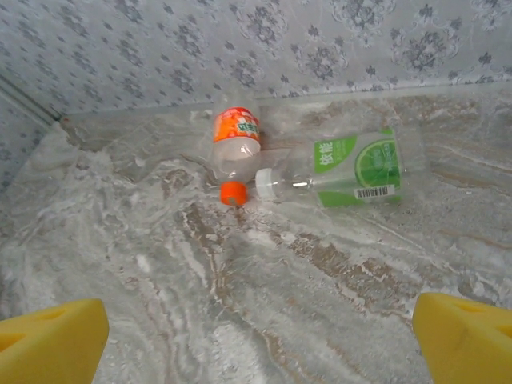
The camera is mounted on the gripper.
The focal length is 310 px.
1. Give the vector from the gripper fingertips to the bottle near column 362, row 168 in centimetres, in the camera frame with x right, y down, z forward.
(9.0, -5.6, 17.8)
